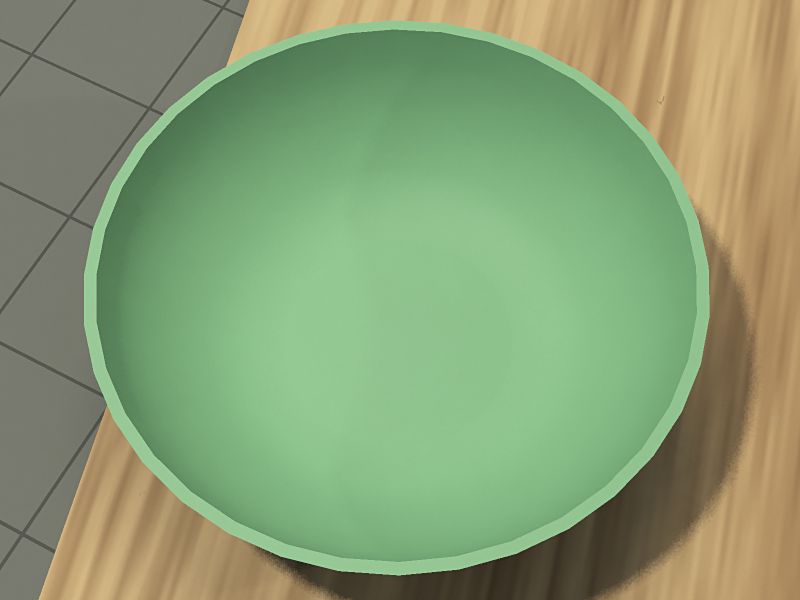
### For the spot at pixel x=240, y=441 and the spot at pixel x=354, y=19, whose distance to the camera is larger?
The spot at pixel x=354, y=19

### In this picture, how far from the camera is the bowl at pixel x=396, y=297 (inches)?
Approx. 15.6 in

### Give the depth of the spot at pixel x=473, y=89 relative to the camera. In inches, please.
Approx. 15.7 in

### what is distance between the bowl at pixel x=396, y=297 and the spot at pixel x=558, y=37
In inches, please.
Approx. 4.0 in

### how far away is the spot at pixel x=659, y=336 from the camera in this shot
In inches, please.
Approx. 14.4 in

### Depth to the spot at pixel x=558, y=37, please. In inches, please.
Approx. 17.4 in

